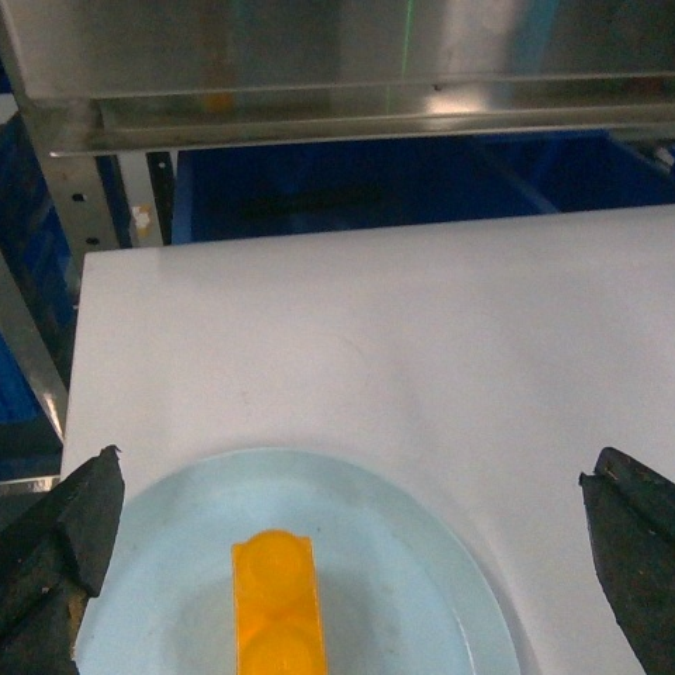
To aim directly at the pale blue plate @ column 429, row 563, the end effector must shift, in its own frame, down.
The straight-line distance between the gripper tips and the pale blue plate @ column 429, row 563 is 0.170 m.
